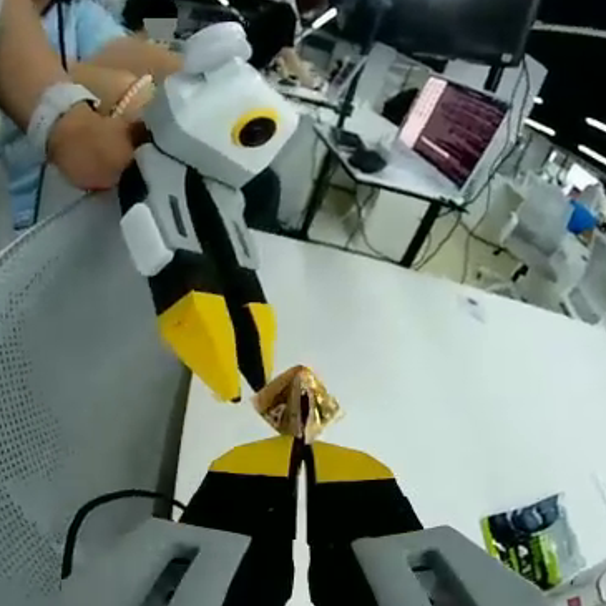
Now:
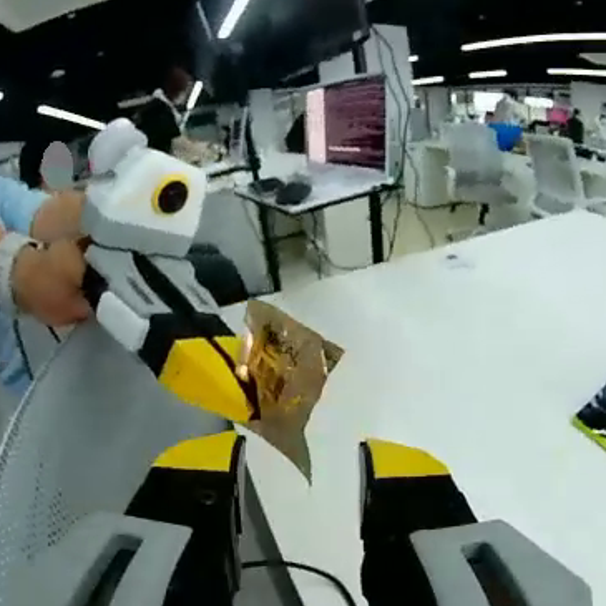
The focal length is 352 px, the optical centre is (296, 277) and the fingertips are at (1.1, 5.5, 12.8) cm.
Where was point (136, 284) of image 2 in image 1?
[177, 207]
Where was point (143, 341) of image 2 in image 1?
[158, 270]
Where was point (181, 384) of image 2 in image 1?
[178, 335]
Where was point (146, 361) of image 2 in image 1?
[152, 288]
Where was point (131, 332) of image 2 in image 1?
[150, 256]
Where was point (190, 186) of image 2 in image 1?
[277, 127]
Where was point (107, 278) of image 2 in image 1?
[148, 185]
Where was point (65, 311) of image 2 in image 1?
[91, 179]
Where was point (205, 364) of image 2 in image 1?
[212, 329]
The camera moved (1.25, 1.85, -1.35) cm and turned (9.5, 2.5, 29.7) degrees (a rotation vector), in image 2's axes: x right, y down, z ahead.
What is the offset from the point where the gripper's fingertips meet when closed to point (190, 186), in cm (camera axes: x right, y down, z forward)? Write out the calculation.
In image 1: (277, 127)
Lens distortion: too large to triangulate
Depth ~ 20.8 cm
Right of the camera ~ -6.6 cm
Down from the camera ~ -5.7 cm
Offset = (right, down, depth) - fingertips = (-6.6, -5.7, 20.8) - (1.1, 5.5, 12.8) = (-7.7, -11.2, 8.0) cm
Between the fingers? no
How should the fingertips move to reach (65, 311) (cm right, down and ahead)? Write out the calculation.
In image 1: (91, 179)
Lens distortion: too large to triangulate
Depth ~ 21.6 cm
Right of the camera ~ -16.8 cm
Down from the camera ~ 2.4 cm
Offset = (right, down, depth) - fingertips = (-16.8, 2.4, 21.6) - (1.1, 5.5, 12.8) = (-17.9, -3.1, 8.8) cm
Between the fingers? no
